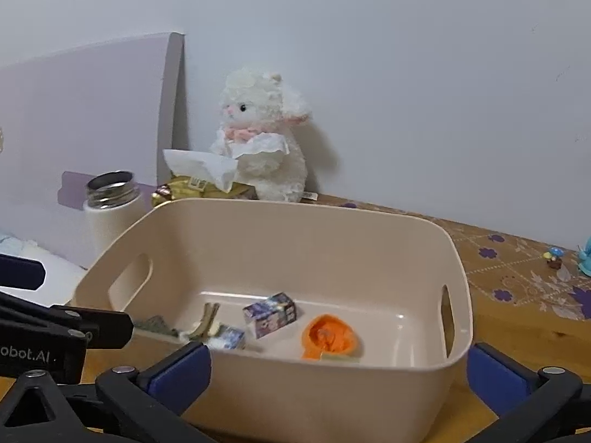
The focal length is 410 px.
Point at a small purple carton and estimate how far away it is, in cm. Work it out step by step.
Position in the image: (272, 313)
Opposite edges: (247, 325), (294, 302)
Size in the image = √((294 − 247)² + (325 − 302)²) = 52 px
Real size ≈ 5.1 cm
Distance from the camera = focal length × real size / size in the image = 410 × 5.1 / 52 = 40.2 cm
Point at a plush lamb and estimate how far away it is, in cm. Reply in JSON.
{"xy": [260, 109], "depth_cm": 54.8}
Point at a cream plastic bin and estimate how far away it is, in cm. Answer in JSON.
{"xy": [372, 269], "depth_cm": 40.2}
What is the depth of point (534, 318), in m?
0.44
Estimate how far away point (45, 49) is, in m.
0.74
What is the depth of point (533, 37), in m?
0.46
